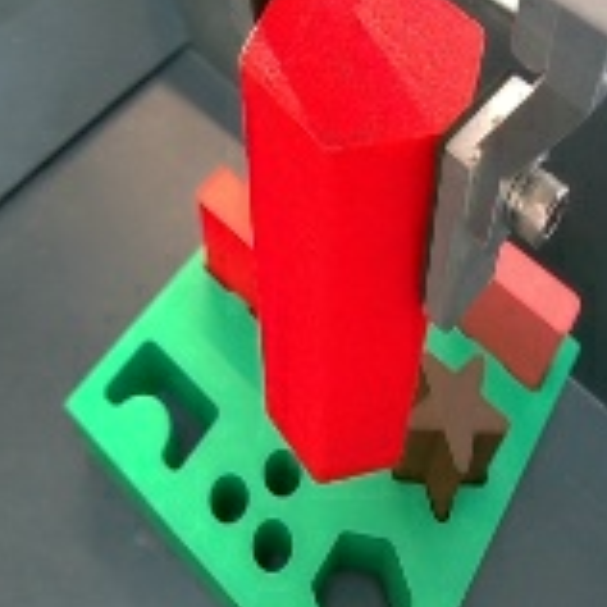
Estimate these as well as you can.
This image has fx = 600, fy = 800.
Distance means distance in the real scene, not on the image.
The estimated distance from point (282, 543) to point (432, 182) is 0.258 m.
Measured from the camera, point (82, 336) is 0.435 m away.
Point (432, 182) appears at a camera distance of 0.127 m.
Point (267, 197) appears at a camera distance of 0.146 m.
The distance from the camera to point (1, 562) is 0.368 m.
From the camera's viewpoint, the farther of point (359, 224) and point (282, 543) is point (282, 543).
